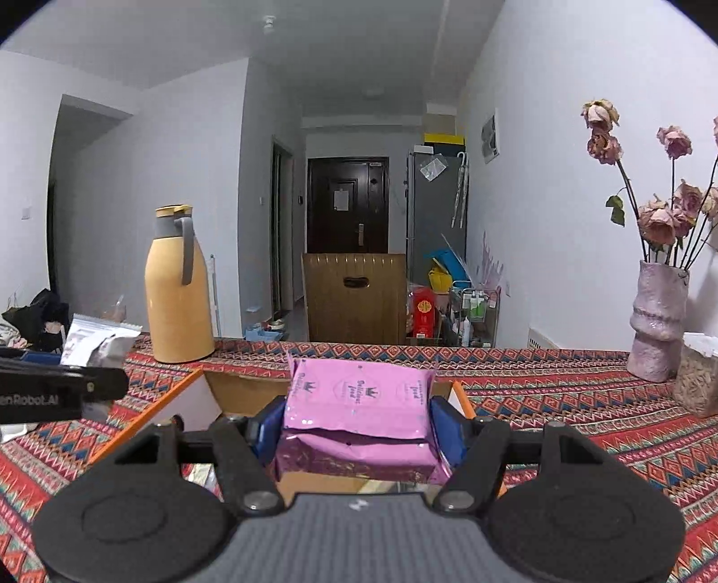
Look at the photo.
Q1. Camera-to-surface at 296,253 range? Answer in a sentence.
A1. It's roughly 4.47 meters from the lens.

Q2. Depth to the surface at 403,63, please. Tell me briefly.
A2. 2.45 meters.

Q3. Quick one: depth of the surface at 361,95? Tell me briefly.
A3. Somewhere near 3.35 meters.

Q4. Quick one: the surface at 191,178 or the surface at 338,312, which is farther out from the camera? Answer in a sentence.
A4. It's the surface at 191,178.

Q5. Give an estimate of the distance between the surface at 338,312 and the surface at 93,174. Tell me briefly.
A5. About 3.58 meters.

